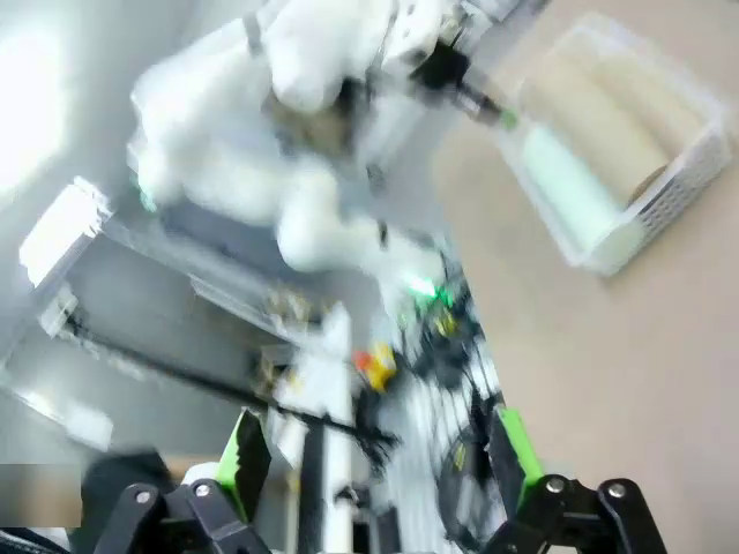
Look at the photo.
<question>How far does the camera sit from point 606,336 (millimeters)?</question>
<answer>369</answer>
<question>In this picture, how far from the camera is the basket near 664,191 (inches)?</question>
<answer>11.6</answer>
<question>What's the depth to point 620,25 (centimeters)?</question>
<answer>49.4</answer>
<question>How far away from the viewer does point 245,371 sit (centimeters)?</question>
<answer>318.7</answer>
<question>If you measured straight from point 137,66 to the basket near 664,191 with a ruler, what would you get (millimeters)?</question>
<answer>3523</answer>
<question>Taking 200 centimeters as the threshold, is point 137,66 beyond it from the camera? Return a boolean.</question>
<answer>True</answer>
